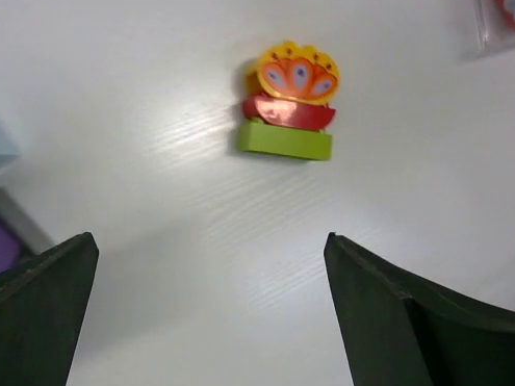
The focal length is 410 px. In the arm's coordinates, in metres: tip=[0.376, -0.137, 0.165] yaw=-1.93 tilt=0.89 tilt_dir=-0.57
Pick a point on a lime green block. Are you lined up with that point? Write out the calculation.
Lime green block: at (259, 137)
Where the gripper would land if it went straight down: (165, 216)
Gap right in the picture ≈ 0.064 m
Gap up in the picture ≈ 0.055 m
Picture right, in the arm's axes = (cos(yaw), sin(yaw)) = (cos(-1.93), sin(-1.93)) = (-0.352, -0.936)
Picture up, in the arm's axes = (-sin(yaw), cos(yaw)) = (0.936, -0.352)
Move = gap right × picture right + gap up × picture up = 0.064 × (-0.352, -0.936) + 0.055 × (0.936, -0.352) = (0.029, -0.079) m
Goal = tip + move = (0.376, -0.137) + (0.029, -0.079) = (0.405, -0.216) m
Length of the move = √(0.029² + (-0.079)²) = 0.084 m
Lined up (within 0.02 m)? 0.084 ≥ 0.02, so no
